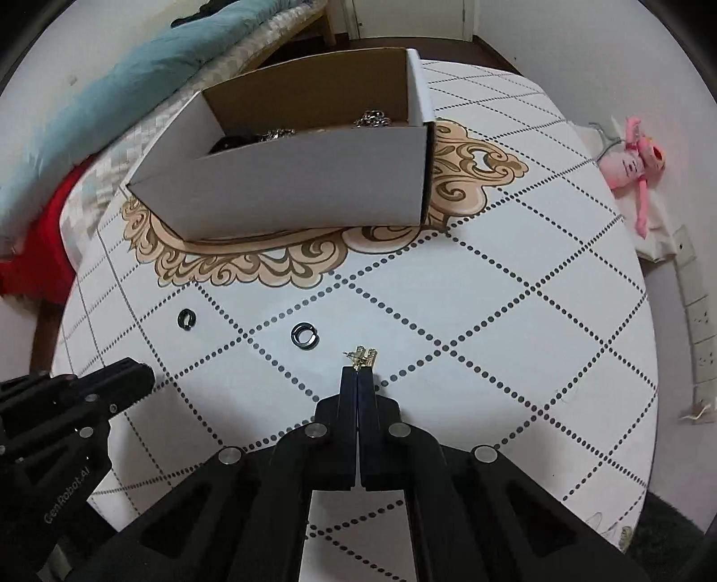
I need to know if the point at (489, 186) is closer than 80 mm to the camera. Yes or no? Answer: no
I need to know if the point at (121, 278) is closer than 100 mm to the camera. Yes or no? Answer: no
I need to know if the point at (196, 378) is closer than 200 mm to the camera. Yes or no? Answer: yes
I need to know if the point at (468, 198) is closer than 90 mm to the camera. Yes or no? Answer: no
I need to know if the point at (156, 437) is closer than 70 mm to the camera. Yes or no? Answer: no
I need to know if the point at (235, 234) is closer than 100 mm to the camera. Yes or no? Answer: no
